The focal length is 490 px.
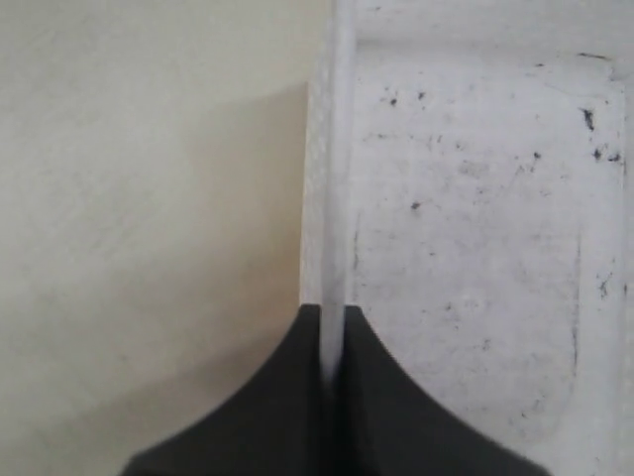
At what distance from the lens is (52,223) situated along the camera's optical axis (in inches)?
6.79

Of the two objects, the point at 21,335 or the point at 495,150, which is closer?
the point at 21,335

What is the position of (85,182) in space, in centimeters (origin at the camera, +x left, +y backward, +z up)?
(8.3, -17.7, 1.3)

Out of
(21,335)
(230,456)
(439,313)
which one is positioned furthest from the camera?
(439,313)

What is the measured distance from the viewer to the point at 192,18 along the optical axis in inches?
7.52

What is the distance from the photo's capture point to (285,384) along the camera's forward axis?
7.9cm

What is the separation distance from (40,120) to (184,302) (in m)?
0.082

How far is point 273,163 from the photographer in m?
0.203

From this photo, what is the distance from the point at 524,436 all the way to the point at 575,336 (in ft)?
0.149

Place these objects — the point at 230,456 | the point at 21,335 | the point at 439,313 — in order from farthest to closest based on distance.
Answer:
the point at 439,313 > the point at 21,335 > the point at 230,456

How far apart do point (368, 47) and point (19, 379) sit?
6.91 inches

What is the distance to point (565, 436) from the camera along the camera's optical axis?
0.660 ft

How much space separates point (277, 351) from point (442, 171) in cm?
12.9

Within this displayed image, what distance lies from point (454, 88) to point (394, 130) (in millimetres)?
30

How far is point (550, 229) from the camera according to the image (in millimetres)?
203

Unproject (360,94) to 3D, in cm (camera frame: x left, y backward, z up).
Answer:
(-1.8, -19.6, 4.9)

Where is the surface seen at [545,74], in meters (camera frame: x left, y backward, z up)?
(-0.095, -0.205, 0.060)

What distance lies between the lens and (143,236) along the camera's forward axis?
18.4 centimetres

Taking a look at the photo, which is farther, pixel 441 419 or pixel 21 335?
pixel 21 335

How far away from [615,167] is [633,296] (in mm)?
55

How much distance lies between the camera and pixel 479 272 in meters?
0.198

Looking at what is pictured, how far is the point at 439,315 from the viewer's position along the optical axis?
7.65 inches
